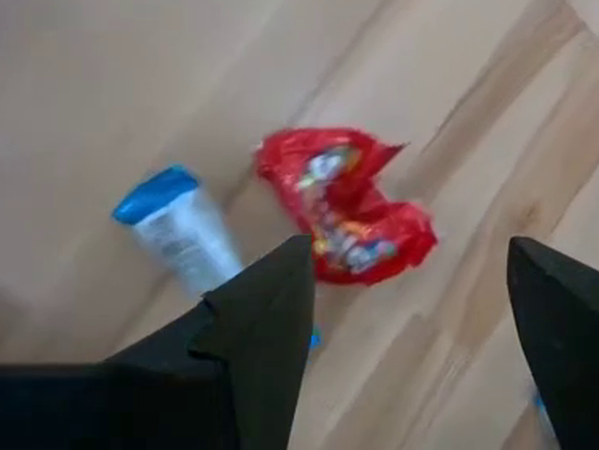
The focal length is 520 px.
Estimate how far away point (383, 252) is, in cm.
20.2
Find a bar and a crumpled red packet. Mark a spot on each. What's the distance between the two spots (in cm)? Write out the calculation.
Bar: pixel (180, 223), depth ~ 18.3 cm
Crumpled red packet: pixel (348, 205), depth ~ 20.3 cm
Difference across the image ~ 6.0 cm
Depth difference = 20.3 - 18.3 = 2.0 cm
Straight-line distance = sqrt(difference across the image**2 + depth difference**2) = sqrt(6.0**2 + 2.0**2) = 6.3 cm
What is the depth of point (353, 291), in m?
0.226
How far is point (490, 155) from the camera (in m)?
0.246
